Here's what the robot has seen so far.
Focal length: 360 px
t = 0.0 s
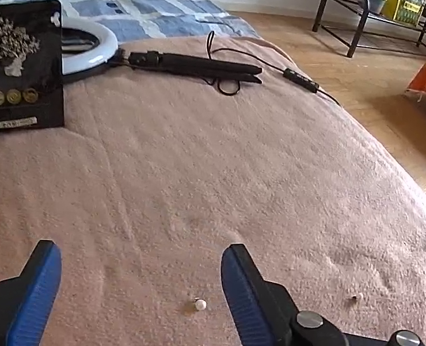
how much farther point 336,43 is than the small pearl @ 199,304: 1666 mm.
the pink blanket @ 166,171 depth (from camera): 377 mm.
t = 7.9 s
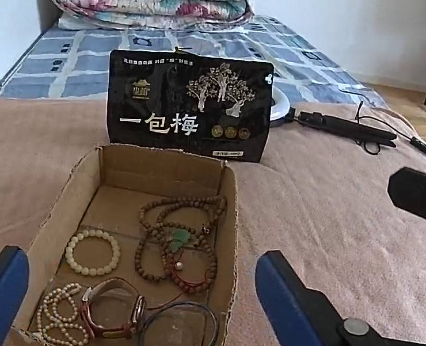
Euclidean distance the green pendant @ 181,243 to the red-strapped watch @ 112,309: 108 mm.
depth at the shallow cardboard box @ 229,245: 336 mm.
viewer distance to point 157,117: 492 mm.
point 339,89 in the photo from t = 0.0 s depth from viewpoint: 1470 mm.
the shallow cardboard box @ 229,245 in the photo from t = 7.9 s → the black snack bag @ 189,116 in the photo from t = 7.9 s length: 229 mm.
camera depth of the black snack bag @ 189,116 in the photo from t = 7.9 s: 503 mm.
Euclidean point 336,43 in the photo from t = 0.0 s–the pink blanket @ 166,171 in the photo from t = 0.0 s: 1909 mm.
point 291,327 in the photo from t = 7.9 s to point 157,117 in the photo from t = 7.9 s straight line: 433 mm.
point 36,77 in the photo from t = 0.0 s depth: 339 mm.
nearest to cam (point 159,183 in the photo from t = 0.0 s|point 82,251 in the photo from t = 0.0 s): Point 82,251 in the photo from t = 0.0 s.
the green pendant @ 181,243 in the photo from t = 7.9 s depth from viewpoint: 381 mm.
